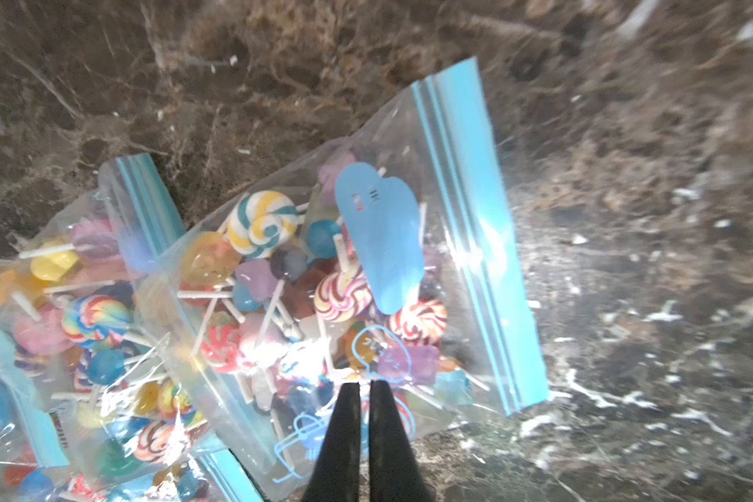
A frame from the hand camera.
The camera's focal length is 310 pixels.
Question: Quick one: depth of the candies? Give it in mm.
Answer: 114 mm.

Question: Do you know how wide one of the candies is? Give it in mm.
Answer: 28 mm.

